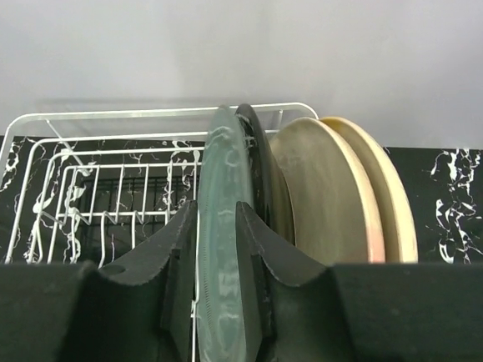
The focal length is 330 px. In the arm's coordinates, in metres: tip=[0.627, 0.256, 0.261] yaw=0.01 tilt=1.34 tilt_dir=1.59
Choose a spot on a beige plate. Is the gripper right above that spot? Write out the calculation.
Beige plate: pixel (393, 203)
Spot straight below the gripper: (229, 282)
Error right in the picture ≈ 0.096 m
Error up in the picture ≈ 0.012 m
Picture right, in the arm's axes = (cos(yaw), sin(yaw)) = (cos(0.01), sin(0.01)) = (1.000, 0.010)
Picture up, in the arm's axes = (-sin(yaw), cos(yaw)) = (-0.010, 1.000)
Move = error right × picture right + error up × picture up = 0.096 × (1.000, 0.010) + 0.012 × (-0.010, 1.000) = (0.096, 0.013) m
New position = tip + move = (0.627, 0.256) + (0.096, 0.013) = (0.723, 0.269) m
Length of the move = √(0.096² + 0.013²) = 0.097 m
Lined up (within 0.02 m)? 0.097 ≥ 0.02, so no
